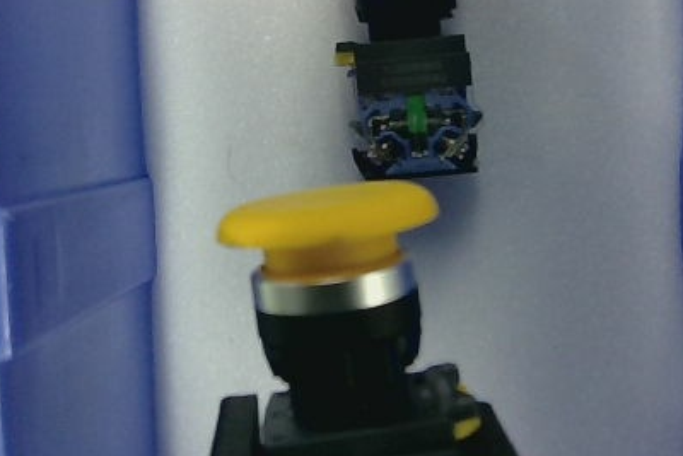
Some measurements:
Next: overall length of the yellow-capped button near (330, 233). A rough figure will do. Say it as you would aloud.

Four centimetres

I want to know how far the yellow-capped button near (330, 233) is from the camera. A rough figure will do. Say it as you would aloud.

Thirteen centimetres

